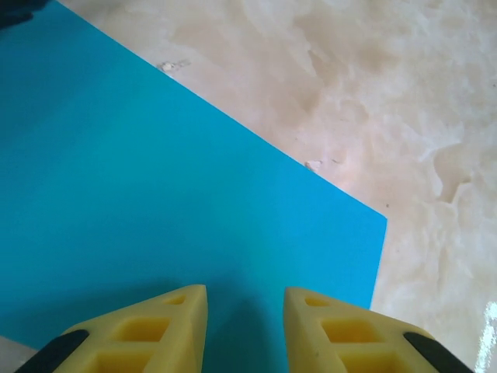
Could you work out how far sideways the hand needs to shift to line up with the paper seen at x=155, y=194 in cm? No need to be exact.
Answer: Something like 3 cm left.
